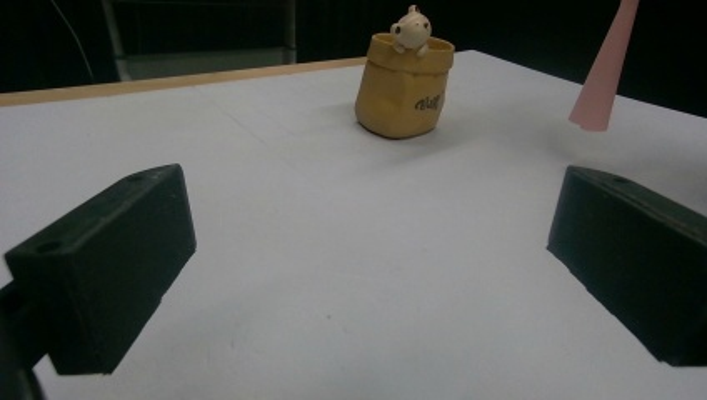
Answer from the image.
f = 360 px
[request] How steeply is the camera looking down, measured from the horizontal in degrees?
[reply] 35
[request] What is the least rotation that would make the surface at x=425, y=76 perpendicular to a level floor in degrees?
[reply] 3
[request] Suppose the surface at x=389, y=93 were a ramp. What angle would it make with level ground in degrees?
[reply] 82
